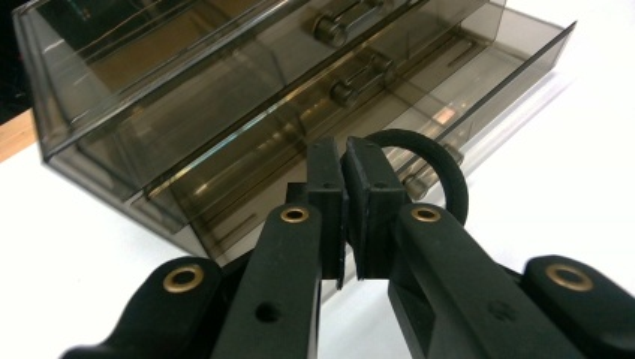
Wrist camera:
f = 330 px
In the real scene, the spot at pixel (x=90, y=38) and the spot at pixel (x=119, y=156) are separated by 116 mm, point to point.
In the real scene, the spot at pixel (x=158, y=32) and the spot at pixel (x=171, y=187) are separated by 115 mm, point to point.
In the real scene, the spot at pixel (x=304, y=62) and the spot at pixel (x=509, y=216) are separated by 124 mm, point to point.
